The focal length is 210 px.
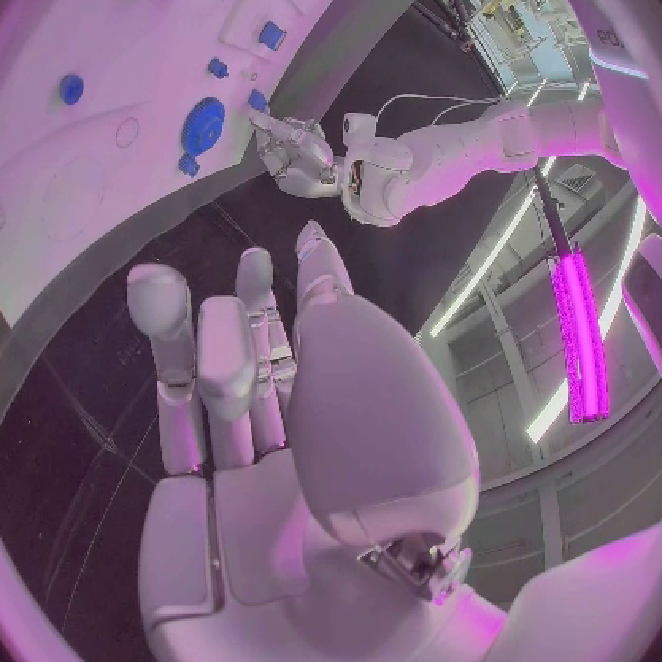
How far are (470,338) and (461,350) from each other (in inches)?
7.63

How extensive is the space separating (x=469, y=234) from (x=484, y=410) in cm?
209.8

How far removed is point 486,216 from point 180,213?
1609 millimetres

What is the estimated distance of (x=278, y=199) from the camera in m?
0.884

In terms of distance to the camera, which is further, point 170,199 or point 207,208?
point 207,208

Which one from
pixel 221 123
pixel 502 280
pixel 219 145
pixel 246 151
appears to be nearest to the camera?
pixel 221 123

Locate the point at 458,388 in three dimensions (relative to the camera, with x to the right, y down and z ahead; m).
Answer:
(1.803, 0.666, 2.715)

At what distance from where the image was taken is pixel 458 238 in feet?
3.839

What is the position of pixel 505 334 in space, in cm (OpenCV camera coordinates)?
(202.1, 5.5, 200.9)

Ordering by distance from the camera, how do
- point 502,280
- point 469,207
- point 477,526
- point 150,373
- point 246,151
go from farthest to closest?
1. point 502,280
2. point 477,526
3. point 469,207
4. point 150,373
5. point 246,151

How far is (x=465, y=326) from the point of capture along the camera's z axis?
8.979 feet

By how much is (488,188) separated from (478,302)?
2.016 meters

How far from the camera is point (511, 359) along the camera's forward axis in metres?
1.859

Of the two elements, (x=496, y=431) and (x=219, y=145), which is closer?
(x=219, y=145)

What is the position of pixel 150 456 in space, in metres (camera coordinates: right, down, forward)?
(-0.550, 0.319, 0.475)

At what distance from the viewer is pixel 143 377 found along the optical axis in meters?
0.523

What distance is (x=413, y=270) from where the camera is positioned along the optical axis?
1.226 m

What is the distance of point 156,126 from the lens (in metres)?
0.120

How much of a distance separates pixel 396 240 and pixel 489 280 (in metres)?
2.639

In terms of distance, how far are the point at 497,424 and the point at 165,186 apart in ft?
10.433

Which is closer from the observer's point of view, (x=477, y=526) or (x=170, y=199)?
(x=170, y=199)

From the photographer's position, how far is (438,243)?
1173 mm

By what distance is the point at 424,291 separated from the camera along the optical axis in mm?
1286
